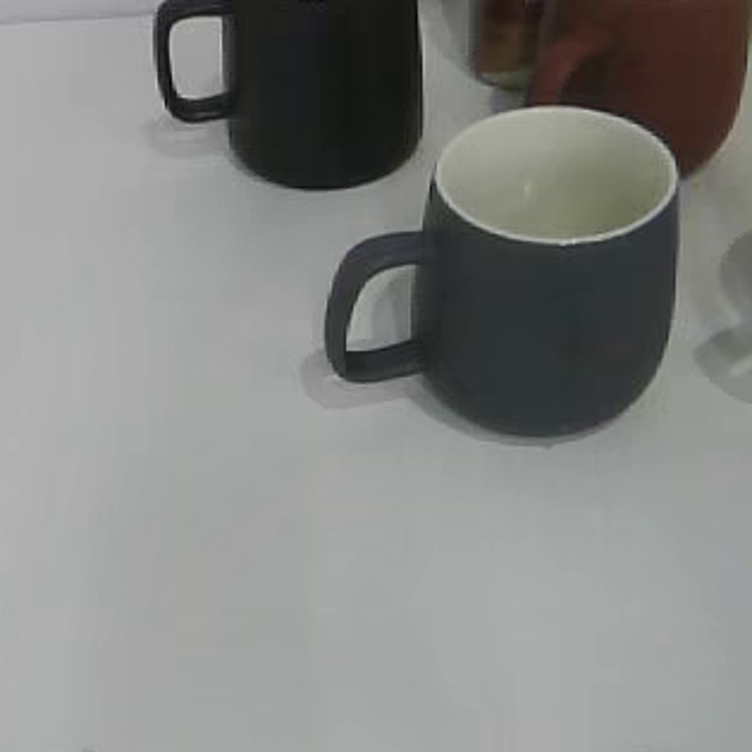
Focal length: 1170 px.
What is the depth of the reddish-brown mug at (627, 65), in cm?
50.8
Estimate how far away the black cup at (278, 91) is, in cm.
50.9
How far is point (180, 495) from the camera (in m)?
0.398
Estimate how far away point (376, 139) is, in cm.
51.2
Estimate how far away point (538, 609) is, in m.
0.358
